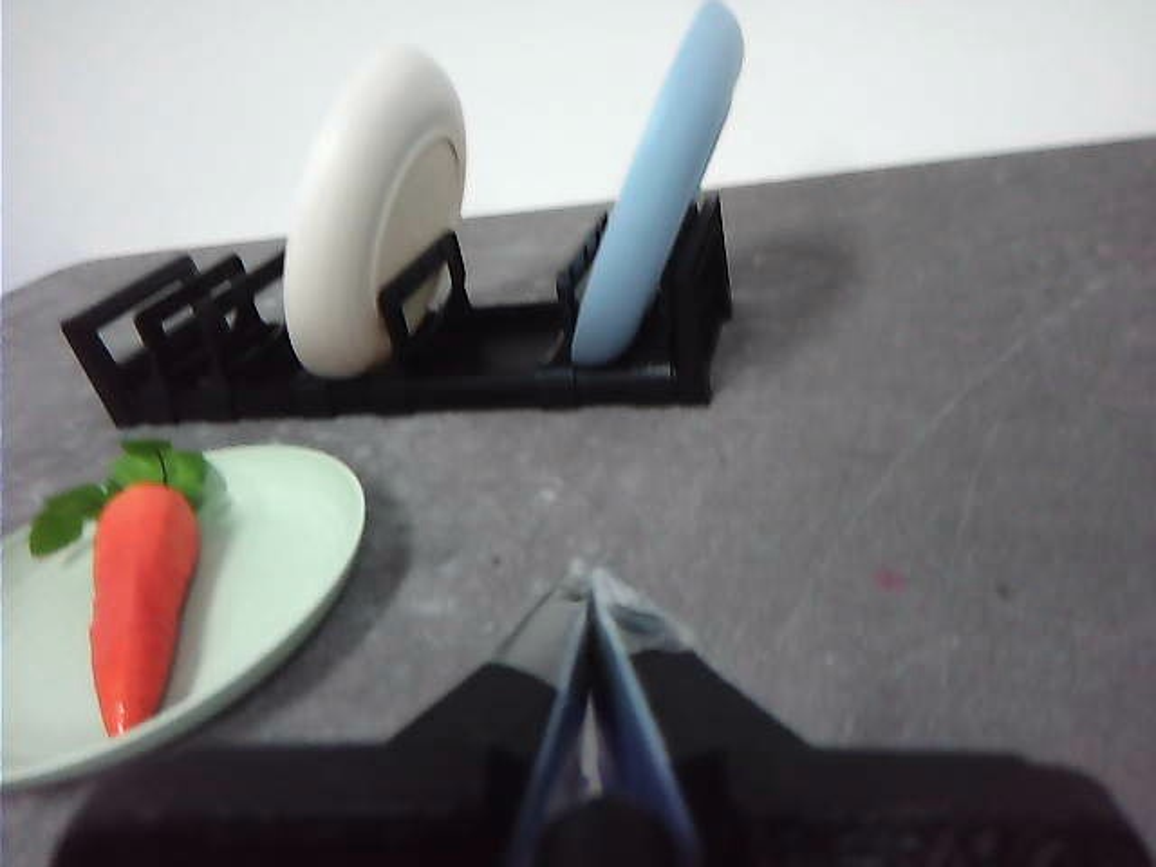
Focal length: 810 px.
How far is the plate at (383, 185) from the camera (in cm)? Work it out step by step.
True size ≈ 16.8 cm
Edge pixels: (298, 359), (441, 71)
Size in pixels = √((441 - 298)² + (359 - 71)²) = 322 px
Distance from the camera = focal length · true size / size in pixels = 810 · 16.8 / 322 = 42.3 cm
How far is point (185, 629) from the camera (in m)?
0.353
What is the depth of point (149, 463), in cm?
40.5
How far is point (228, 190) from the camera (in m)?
0.889
